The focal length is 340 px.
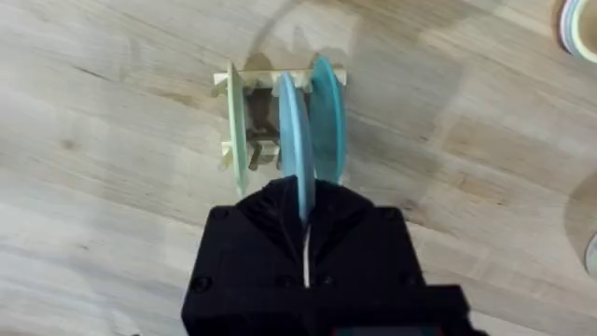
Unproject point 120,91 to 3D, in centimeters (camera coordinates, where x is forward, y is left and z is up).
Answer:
(34.4, 18.3, 7.2)

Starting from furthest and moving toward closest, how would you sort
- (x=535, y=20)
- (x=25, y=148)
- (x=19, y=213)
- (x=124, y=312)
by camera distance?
1. (x=124, y=312)
2. (x=19, y=213)
3. (x=25, y=148)
4. (x=535, y=20)

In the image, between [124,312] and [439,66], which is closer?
[439,66]

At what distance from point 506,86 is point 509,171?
9.4 cm

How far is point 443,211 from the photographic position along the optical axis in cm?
39.0

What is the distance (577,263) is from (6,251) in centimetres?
69.3

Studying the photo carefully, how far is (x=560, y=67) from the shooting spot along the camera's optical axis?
334 millimetres

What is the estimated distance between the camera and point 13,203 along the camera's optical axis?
0.39 meters

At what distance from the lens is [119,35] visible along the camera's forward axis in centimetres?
32.5

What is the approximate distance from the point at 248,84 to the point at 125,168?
17.1 cm

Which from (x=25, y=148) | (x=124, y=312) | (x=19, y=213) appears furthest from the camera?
(x=124, y=312)

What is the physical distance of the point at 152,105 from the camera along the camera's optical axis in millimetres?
348

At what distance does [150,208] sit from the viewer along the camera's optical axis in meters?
0.39

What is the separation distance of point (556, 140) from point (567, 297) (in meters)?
0.22

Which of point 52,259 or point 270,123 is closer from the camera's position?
point 270,123

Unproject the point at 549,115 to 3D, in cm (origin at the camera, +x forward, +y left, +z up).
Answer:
(35.0, -25.4, 4.9)

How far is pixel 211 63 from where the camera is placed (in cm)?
33.3

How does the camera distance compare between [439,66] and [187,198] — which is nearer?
[439,66]

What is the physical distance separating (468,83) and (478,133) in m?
0.06

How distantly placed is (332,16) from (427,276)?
322mm

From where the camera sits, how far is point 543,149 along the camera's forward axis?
0.36 m

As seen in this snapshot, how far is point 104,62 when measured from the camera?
33.3 centimetres

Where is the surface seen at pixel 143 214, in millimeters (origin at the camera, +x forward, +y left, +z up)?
(393, 184, -59)
